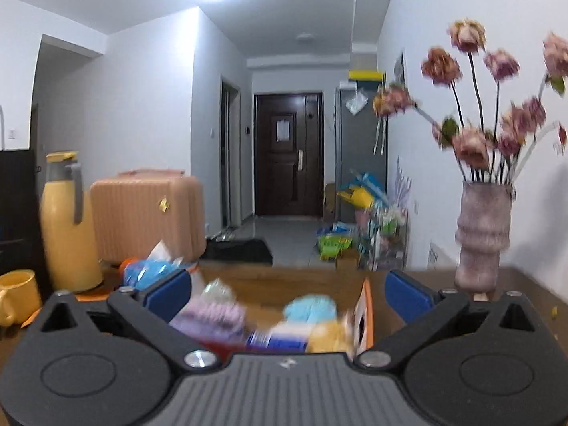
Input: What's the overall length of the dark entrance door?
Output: 210.1 cm.
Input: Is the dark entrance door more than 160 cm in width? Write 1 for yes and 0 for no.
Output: 0
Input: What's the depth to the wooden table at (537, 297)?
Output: 46.4 cm.
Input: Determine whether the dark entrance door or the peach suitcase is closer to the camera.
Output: The peach suitcase.
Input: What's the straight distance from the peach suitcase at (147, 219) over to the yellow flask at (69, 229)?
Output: 19.9 cm.
